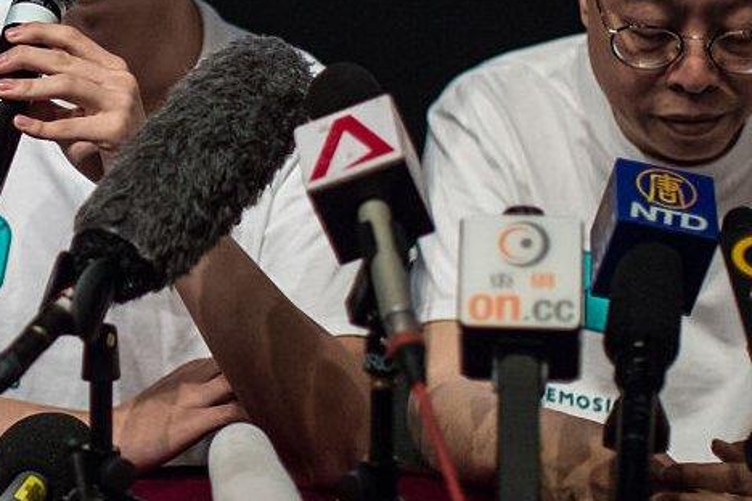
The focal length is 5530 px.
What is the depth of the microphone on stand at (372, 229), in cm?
368.2
